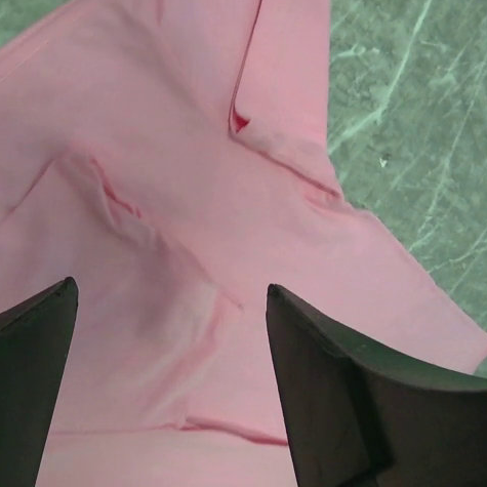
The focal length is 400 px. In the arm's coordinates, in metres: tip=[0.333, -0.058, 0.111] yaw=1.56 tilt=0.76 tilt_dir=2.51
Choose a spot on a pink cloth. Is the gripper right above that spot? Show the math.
Pink cloth: pixel (133, 151)
Where the gripper would land: (94, 230)
Offset right in the picture: about 0.026 m
Offset up in the picture: about 0.045 m
Picture right, in the arm's axes = (cos(yaw), sin(yaw)) = (cos(1.56), sin(1.56)) = (0.011, 1.000)
Picture up, in the arm's axes = (-sin(yaw), cos(yaw)) = (-1.000, 0.011)
Move = offset right * picture right + offset up * picture up = 0.026 * (0.011, 1.000) + 0.045 * (-1.000, 0.011) = (-0.045, 0.026) m
Target = tip + move = (0.333, -0.058) + (-0.045, 0.026) = (0.288, -0.032) m
Length of the move = sqrt((-0.045)^2 + 0.026^2) = 0.052 m
Lined up (within 0.02 m)? 0.052 >= 0.02, so no
